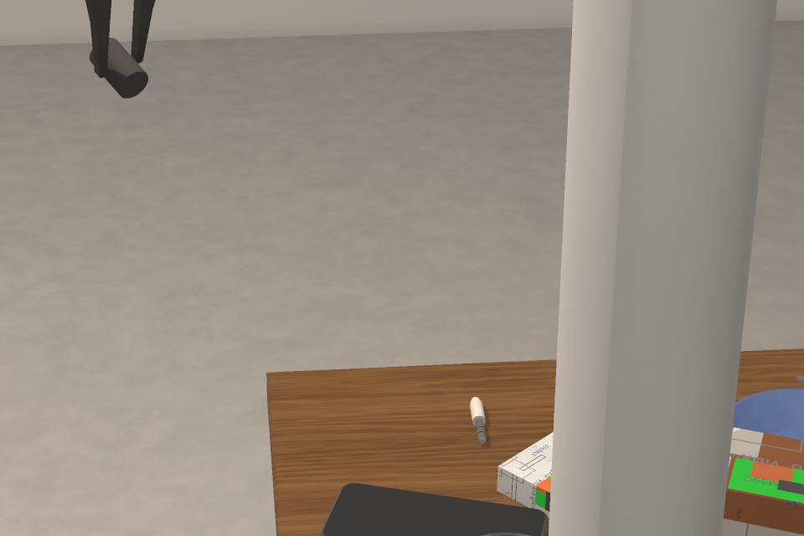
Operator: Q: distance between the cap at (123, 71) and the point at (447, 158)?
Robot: ~2.58 m
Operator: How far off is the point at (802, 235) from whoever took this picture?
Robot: ~3.10 m
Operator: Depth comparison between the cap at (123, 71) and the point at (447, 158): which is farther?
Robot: the point at (447, 158)
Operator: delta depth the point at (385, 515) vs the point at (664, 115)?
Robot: ~0.67 m
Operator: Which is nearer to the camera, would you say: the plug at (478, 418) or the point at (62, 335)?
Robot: the plug at (478, 418)
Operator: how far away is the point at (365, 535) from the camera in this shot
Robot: ~1.10 m
